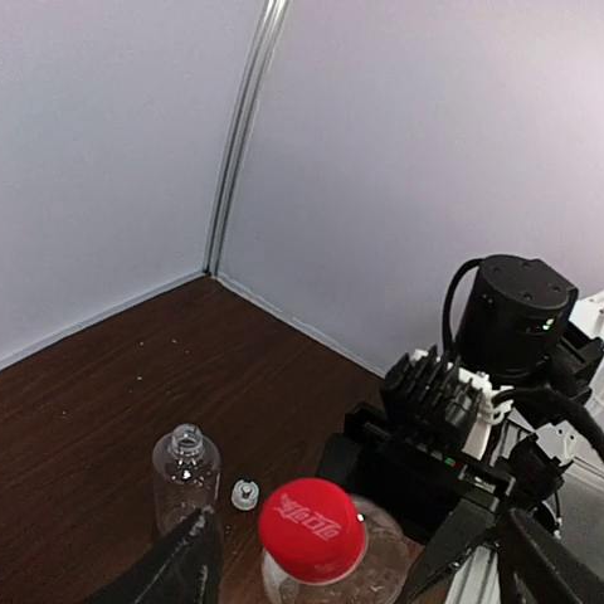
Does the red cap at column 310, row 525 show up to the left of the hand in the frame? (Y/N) Y.
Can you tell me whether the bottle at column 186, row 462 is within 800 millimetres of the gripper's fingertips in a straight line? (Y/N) Y.
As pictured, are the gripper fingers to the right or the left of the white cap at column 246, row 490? Right.
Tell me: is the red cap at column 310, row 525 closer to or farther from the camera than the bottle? Closer.
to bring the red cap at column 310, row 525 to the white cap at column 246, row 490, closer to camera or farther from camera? Farther.
